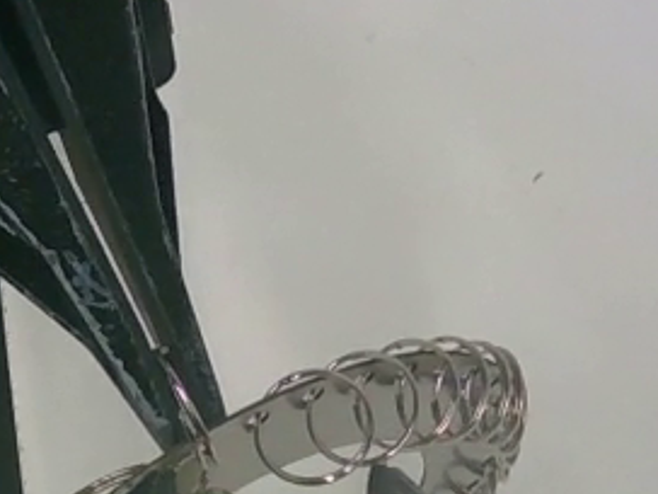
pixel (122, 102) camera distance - 15 cm
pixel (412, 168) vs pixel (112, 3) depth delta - 34 cm
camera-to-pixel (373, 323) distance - 43 cm
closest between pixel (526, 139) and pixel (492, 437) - Pixel (492, 437)
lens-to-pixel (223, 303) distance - 44 cm
